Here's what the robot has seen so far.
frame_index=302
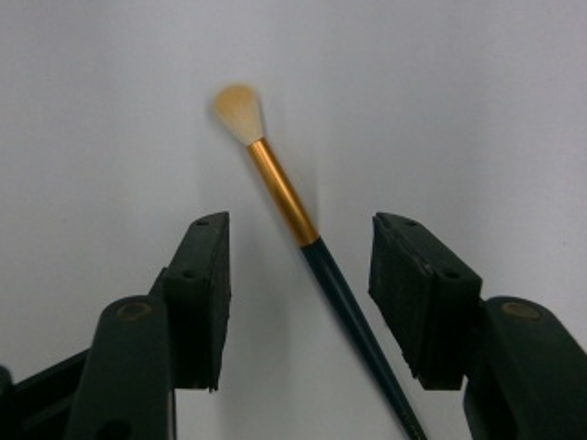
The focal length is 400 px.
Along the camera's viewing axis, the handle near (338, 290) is 12.8 centimeters out.
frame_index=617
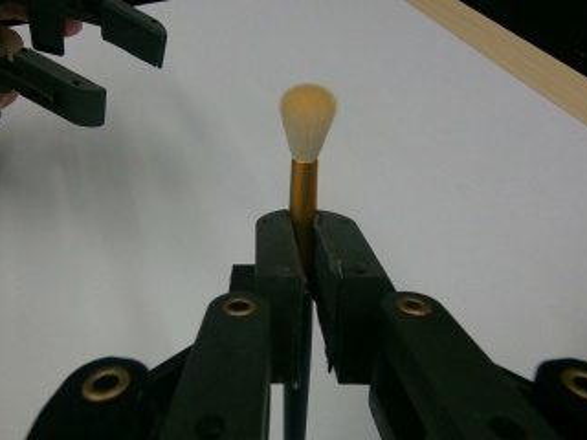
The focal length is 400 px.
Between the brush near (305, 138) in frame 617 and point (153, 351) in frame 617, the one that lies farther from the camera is point (153, 351) in frame 617.
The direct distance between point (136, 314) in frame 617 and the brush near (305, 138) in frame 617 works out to 17.7 centimeters.
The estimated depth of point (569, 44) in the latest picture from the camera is 135.9 centimeters.
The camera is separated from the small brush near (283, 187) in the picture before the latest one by 11.9 centimeters.
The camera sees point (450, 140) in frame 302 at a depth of 13.2 centimeters.
